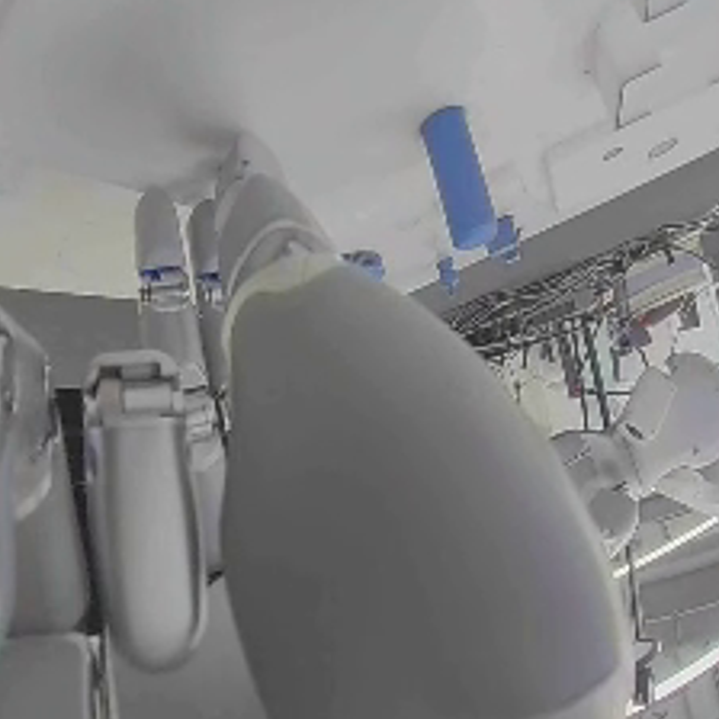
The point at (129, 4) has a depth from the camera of 75 millimeters.
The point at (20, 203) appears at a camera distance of 126 millimeters.
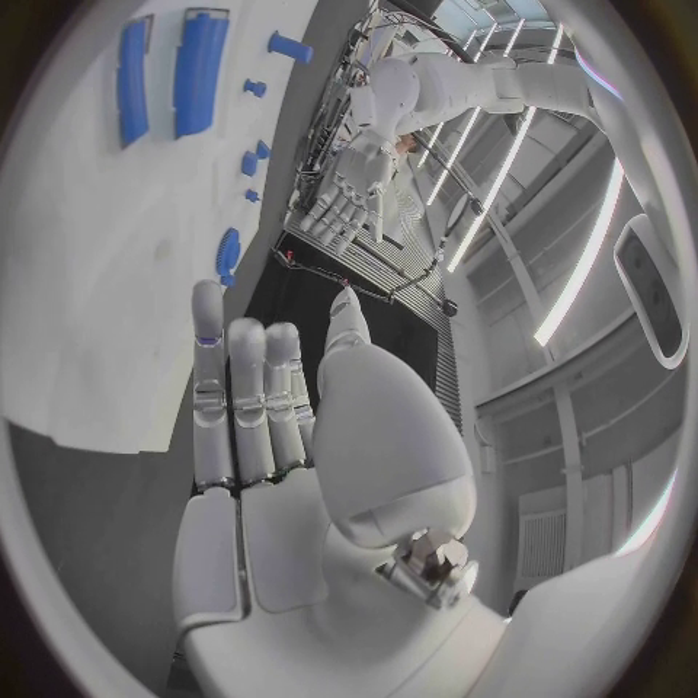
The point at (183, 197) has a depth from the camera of 115 millimeters.
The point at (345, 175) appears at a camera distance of 271 millimeters.
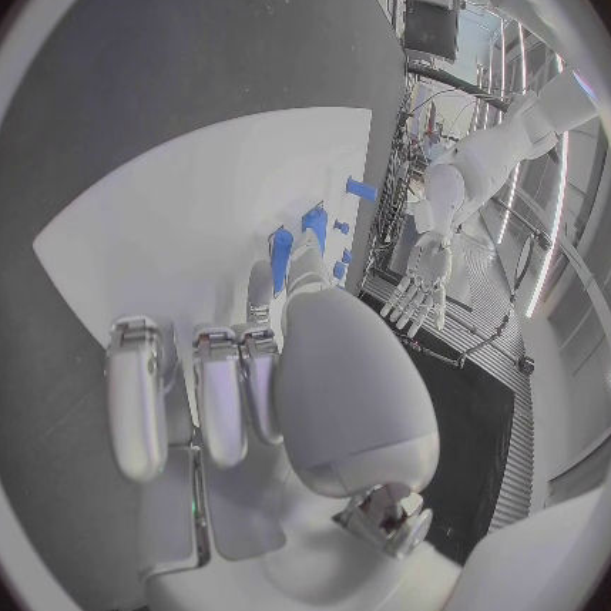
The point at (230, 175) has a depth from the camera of 100 millimeters.
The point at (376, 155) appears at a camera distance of 364 millimeters.
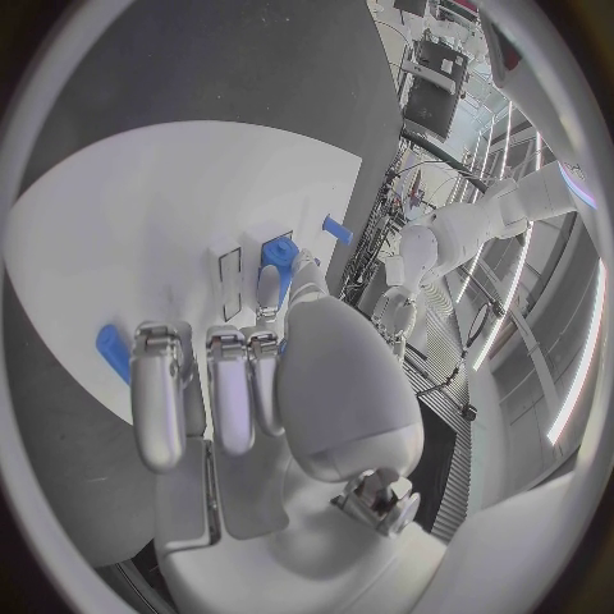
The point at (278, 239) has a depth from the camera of 142 millimeters.
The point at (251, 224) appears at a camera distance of 129 millimeters.
